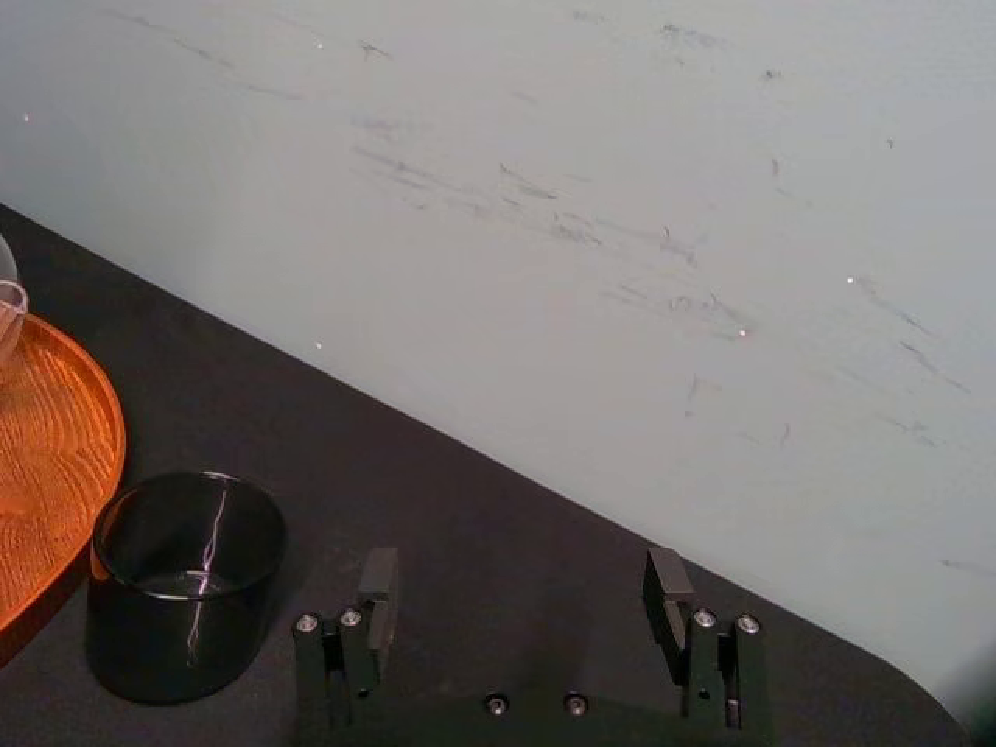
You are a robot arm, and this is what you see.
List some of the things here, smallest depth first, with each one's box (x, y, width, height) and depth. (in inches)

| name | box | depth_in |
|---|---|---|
| black glass cup | [86, 473, 200, 230] | 10.6 |
| orange round tray | [0, 316, 126, 350] | 12.1 |

